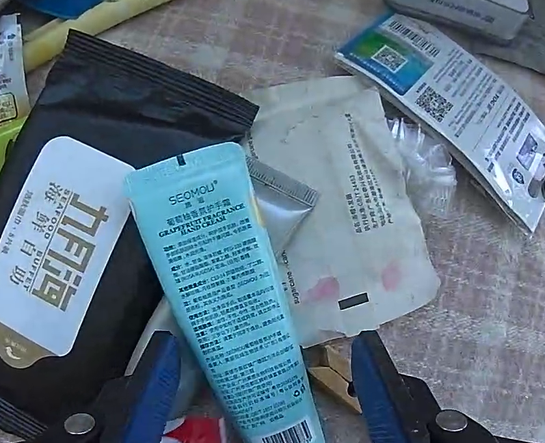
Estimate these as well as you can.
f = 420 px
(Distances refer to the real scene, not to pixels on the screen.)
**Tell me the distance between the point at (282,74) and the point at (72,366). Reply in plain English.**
The direct distance between the point at (282,74) and the point at (72,366) works out to 12.5 cm.

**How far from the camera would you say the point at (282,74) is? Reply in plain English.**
In camera coordinates, the point at (282,74) has a depth of 15.3 cm.

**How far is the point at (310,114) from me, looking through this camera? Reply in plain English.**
The depth at the point at (310,114) is 13.3 cm.

